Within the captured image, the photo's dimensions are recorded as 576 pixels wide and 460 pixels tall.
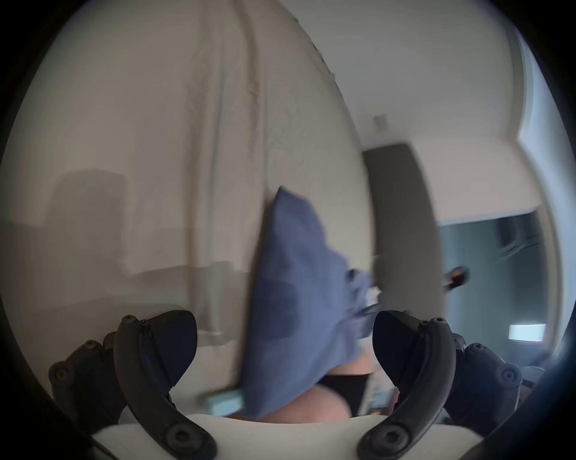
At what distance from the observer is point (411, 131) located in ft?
3.555

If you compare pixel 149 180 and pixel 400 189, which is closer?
pixel 149 180

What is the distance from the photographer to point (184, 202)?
0.081 meters

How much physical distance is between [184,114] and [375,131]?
64.34 inches

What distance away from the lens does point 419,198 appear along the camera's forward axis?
0.989m

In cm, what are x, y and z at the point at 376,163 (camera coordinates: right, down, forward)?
(78.9, -60.1, 131.7)

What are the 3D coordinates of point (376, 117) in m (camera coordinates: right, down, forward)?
(0.730, -0.946, 1.090)

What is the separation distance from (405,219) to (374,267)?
1.467 ft

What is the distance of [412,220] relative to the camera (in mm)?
973

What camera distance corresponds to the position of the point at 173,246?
0.075 m

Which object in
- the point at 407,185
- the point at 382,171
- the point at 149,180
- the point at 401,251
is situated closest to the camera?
the point at 149,180

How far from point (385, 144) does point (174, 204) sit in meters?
1.755

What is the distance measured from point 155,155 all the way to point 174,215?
0.033 m

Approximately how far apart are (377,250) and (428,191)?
61.6cm

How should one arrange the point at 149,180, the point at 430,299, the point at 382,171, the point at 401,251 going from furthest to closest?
the point at 382,171
the point at 401,251
the point at 430,299
the point at 149,180

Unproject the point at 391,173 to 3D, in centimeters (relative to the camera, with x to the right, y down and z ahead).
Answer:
(85.4, -47.2, 119.3)

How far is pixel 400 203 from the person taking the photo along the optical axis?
1.070m

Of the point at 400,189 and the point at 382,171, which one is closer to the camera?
the point at 400,189

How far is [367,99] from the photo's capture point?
973 millimetres

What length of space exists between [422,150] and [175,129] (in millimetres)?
1834

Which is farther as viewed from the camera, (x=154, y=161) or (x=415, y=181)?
(x=415, y=181)

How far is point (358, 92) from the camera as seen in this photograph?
94.2cm

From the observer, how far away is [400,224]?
1014 mm
